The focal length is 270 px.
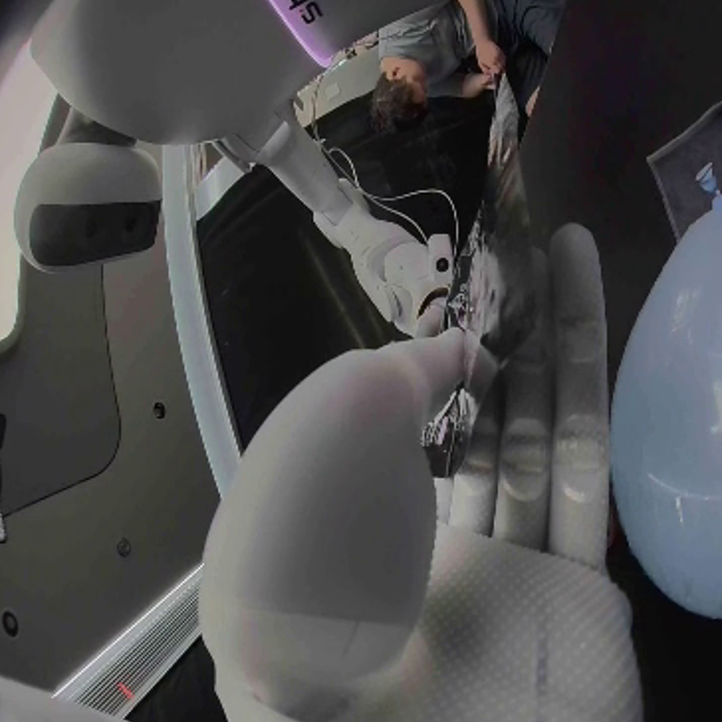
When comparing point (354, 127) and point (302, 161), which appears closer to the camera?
point (302, 161)

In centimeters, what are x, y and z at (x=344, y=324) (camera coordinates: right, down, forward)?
(-9.1, -15.6, 142.1)

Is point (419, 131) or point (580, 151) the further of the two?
point (419, 131)

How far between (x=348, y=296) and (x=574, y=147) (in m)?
1.215

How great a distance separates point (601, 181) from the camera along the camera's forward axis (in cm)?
22.9

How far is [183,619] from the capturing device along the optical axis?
91.0 cm

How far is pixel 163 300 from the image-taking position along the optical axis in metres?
1.463

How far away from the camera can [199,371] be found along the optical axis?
61.84 inches

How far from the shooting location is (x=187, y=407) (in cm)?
142.1

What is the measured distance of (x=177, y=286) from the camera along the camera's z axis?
1.603 meters

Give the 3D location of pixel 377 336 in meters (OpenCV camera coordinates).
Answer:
(0.083, -0.102, 1.358)

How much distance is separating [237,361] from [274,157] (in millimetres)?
1460

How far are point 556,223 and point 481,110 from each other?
1.197 meters

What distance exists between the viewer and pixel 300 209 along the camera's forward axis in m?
1.482

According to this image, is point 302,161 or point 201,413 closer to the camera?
point 302,161

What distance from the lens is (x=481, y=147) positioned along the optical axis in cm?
115.1

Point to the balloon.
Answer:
[721, 453]

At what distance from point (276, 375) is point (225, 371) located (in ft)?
1.504
